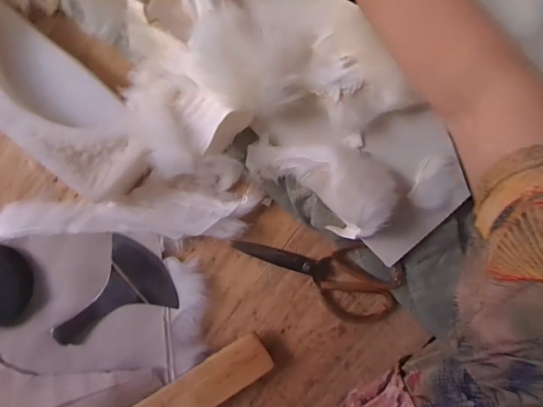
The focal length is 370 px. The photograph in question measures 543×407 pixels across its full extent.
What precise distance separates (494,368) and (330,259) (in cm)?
24.1

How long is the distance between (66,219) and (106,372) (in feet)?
0.56

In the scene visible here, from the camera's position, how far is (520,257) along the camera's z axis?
0.597 feet

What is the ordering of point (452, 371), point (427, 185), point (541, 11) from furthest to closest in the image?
point (427, 185)
point (541, 11)
point (452, 371)

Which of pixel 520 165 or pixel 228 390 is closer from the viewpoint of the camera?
pixel 520 165

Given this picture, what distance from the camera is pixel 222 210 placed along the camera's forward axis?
1.378 ft

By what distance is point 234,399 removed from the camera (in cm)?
46.4

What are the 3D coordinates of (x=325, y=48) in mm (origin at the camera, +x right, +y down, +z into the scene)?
(55, -154, 365)

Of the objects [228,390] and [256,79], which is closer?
[256,79]

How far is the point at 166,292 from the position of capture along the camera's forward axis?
1.431 feet

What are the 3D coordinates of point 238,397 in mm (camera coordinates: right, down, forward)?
(-39, 239, 464)

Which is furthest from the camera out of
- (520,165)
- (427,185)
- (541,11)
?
(427,185)

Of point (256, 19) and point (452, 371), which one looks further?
point (256, 19)

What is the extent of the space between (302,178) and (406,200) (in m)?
0.12

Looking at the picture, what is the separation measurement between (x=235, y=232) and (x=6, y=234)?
0.24m

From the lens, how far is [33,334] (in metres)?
0.43

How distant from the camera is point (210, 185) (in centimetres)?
42.7

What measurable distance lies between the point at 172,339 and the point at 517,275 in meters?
0.37

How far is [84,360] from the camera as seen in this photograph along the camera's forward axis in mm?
428

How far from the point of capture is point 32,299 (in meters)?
0.43

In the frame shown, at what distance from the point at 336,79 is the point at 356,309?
0.901 feet

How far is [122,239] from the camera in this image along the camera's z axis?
1.399ft

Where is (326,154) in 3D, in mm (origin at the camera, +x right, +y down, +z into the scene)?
(55, -49, 363)
